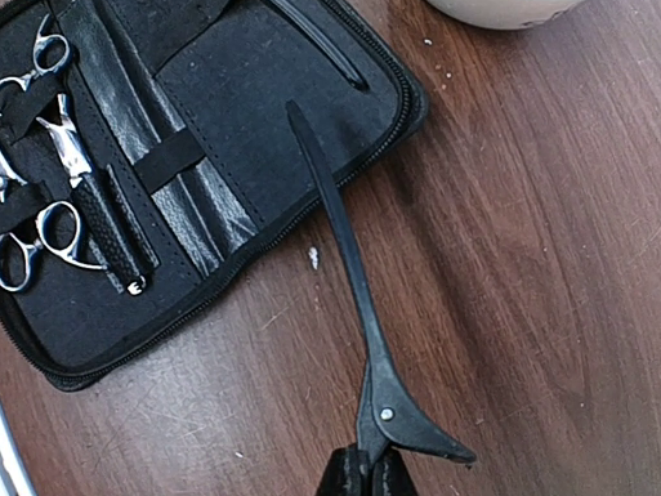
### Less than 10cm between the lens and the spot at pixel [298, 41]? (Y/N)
N.

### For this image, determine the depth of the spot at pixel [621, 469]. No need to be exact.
18cm.

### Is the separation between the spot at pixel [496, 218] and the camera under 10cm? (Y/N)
N.

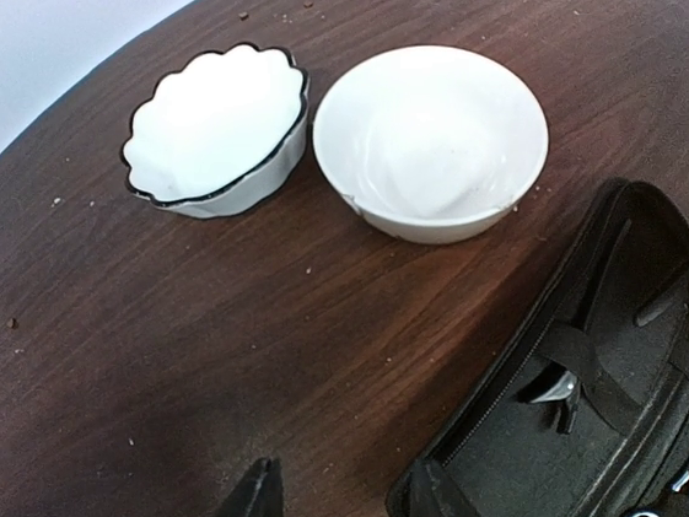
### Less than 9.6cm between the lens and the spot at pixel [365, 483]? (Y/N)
N.

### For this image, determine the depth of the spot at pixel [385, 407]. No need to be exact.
21cm.

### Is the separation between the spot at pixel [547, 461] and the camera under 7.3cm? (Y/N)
N.

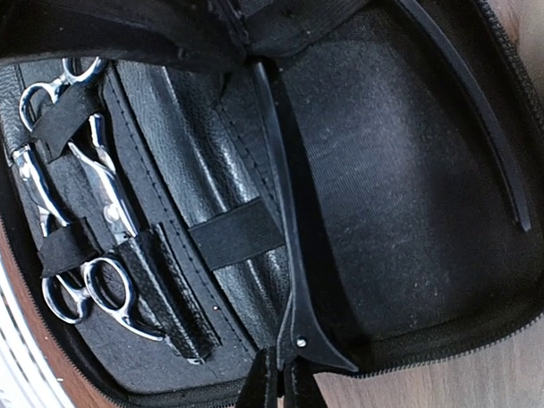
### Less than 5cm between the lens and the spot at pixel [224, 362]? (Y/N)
N.

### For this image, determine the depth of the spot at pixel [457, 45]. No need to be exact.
8cm.

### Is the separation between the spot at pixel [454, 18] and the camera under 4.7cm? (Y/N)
N.

